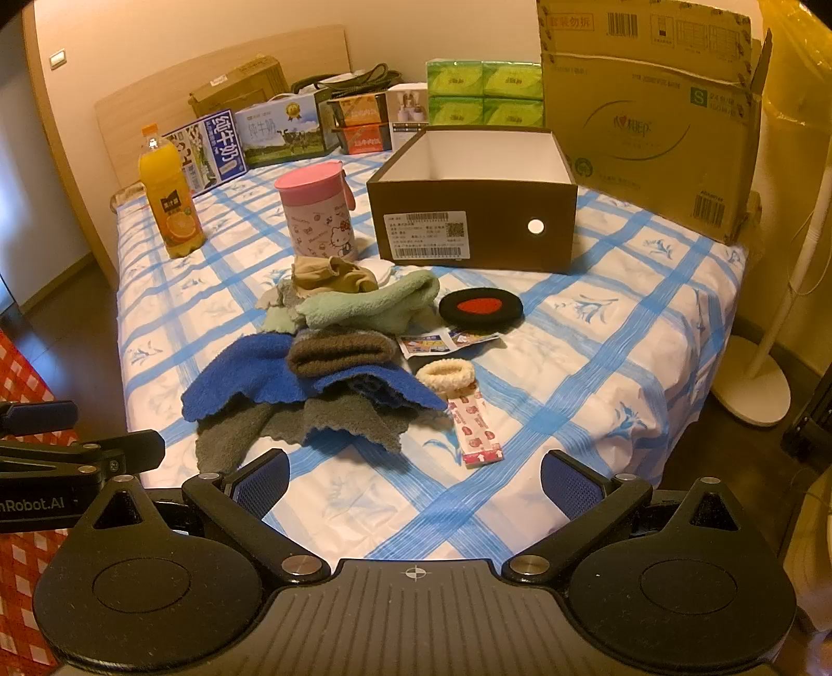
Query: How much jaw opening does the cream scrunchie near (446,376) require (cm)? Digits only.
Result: 4.7
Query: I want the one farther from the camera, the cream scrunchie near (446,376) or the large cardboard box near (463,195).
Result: large cardboard box
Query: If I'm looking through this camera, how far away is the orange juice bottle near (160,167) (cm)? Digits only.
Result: 53.3
